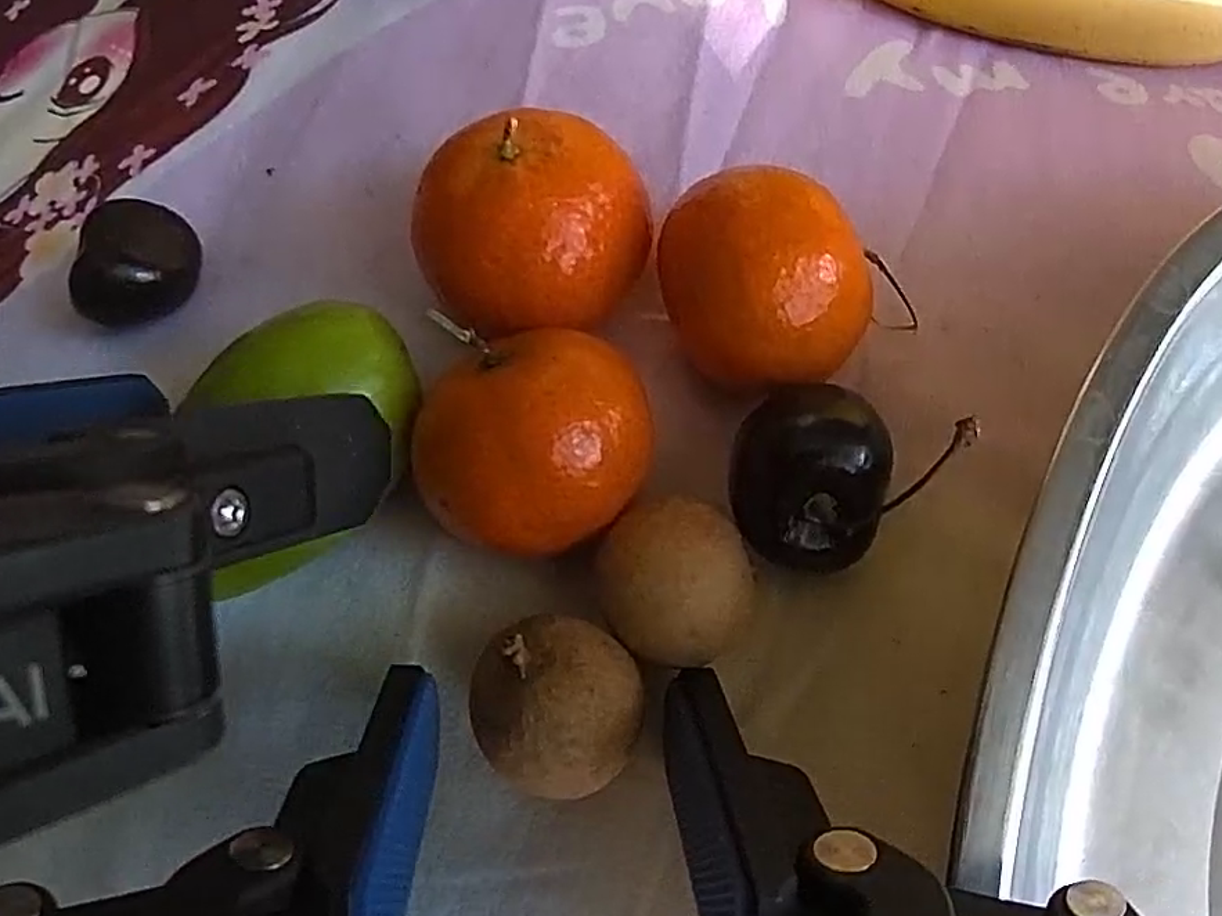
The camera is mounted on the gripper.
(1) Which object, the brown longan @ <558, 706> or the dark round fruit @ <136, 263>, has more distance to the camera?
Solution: dark round fruit
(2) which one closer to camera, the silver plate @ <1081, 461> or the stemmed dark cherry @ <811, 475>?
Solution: silver plate
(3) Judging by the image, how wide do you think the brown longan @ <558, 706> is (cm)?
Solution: 2.5
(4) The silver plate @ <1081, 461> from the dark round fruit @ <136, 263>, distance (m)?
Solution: 0.170
